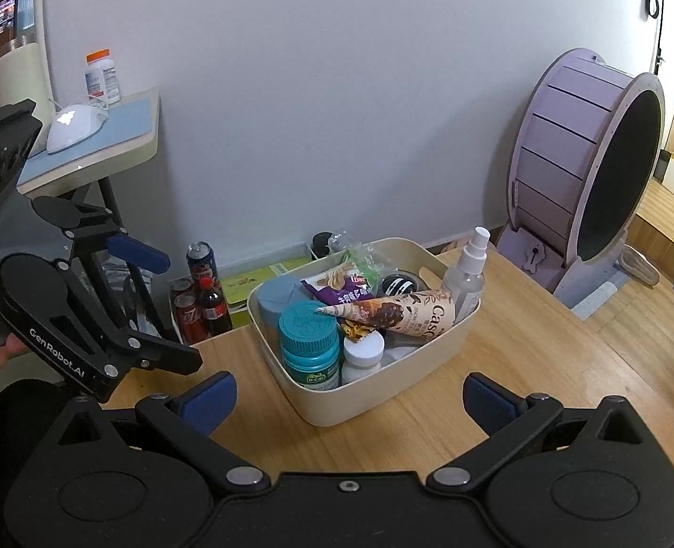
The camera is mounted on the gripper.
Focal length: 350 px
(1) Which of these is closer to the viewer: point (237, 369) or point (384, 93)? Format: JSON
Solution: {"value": "point (237, 369)"}
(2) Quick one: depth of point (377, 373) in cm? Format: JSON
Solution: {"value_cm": 25.7}
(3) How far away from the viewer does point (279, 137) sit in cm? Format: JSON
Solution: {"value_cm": 78.1}
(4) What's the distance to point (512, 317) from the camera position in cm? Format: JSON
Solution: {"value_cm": 39.5}
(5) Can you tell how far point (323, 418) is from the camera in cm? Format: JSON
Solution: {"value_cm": 27.6}
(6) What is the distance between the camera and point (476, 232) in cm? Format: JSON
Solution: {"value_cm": 28.0}
